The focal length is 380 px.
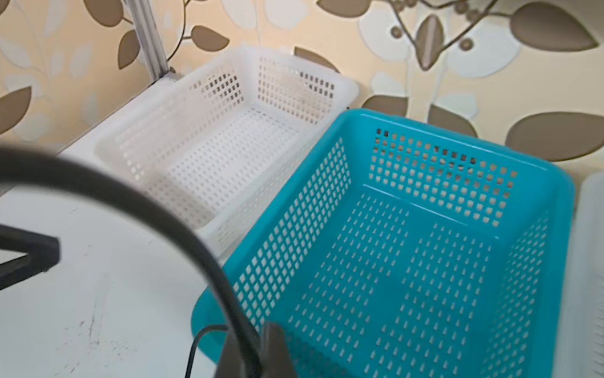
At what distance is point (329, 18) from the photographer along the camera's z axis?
0.550 m

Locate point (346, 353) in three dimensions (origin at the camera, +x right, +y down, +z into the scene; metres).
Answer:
(0.042, 0.157, 0.440)

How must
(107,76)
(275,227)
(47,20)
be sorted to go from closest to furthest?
1. (275,227)
2. (47,20)
3. (107,76)

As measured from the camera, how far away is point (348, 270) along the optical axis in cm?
50.3

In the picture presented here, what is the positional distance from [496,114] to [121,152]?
553mm

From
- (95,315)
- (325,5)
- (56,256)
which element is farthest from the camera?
(325,5)

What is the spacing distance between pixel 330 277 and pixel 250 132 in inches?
11.64

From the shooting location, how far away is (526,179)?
475 millimetres

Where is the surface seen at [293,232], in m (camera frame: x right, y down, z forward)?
(-0.013, 0.045, 0.470)

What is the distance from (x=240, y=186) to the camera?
596 mm

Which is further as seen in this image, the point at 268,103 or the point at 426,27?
the point at 268,103

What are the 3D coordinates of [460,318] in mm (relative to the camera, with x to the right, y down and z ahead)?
(165, 124, 462)

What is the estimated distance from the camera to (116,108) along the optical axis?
79.7 cm

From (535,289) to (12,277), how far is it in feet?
1.368

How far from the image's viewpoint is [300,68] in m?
0.620

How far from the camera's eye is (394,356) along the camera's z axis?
1.440 ft

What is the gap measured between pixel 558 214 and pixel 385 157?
196 mm

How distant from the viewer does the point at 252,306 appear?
424 mm

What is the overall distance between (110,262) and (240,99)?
0.352m

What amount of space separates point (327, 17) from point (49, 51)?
0.509 m

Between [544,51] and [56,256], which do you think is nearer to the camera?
[56,256]

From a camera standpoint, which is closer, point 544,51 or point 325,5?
point 544,51

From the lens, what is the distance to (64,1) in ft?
2.018
